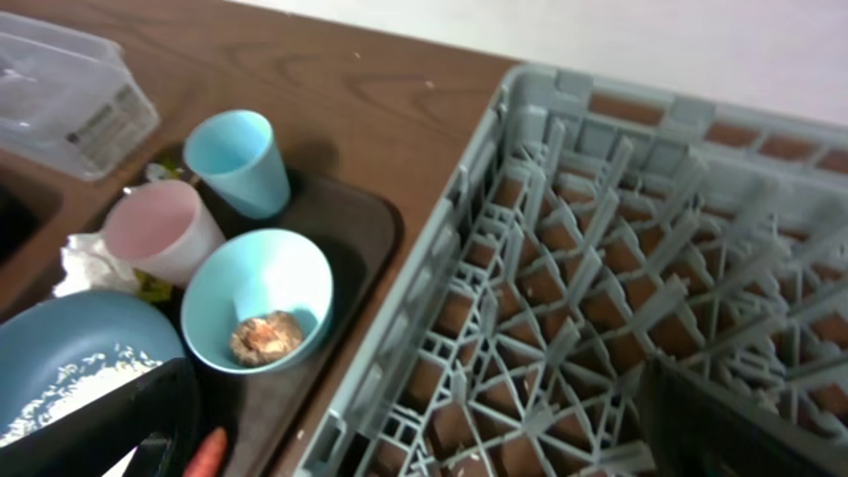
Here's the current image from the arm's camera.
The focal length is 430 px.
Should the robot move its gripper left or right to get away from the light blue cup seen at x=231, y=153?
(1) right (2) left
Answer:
1
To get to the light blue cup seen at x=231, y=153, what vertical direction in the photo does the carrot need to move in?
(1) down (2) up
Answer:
2
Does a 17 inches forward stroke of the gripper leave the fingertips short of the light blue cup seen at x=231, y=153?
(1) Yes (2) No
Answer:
2
